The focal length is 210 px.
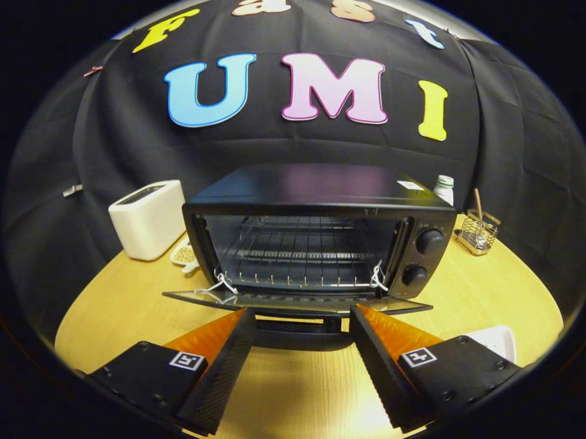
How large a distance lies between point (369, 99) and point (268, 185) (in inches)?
23.80

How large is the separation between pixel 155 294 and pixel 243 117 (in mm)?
609

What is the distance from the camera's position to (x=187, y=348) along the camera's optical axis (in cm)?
7.6

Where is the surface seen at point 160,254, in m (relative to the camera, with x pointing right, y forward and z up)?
(-0.317, 0.411, -0.091)

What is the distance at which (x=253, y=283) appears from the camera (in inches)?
10.59

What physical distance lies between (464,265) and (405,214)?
32.4 cm

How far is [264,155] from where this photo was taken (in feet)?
2.094

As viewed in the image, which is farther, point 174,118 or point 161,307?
point 174,118

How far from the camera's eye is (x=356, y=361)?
0.190 metres

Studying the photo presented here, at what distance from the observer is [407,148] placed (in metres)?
0.652

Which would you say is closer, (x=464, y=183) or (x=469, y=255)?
(x=469, y=255)

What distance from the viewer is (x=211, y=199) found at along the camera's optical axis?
0.215 metres

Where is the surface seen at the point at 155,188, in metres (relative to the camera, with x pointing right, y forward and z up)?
(-0.372, 0.464, 0.097)

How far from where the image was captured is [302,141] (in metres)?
0.626

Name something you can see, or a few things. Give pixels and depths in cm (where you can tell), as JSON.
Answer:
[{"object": "small white-capped bottle", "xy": [444, 187], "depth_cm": 35.2}, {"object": "black toaster oven", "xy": [318, 236]}, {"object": "dark door handle", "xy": [302, 334]}, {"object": "white slot toaster", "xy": [148, 219], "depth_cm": 37.5}, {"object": "wire holder", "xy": [478, 232]}, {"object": "wire rack", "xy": [299, 255]}]

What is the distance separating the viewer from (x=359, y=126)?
609 millimetres

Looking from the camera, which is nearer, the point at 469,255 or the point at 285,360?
the point at 285,360

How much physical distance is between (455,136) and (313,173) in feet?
2.702
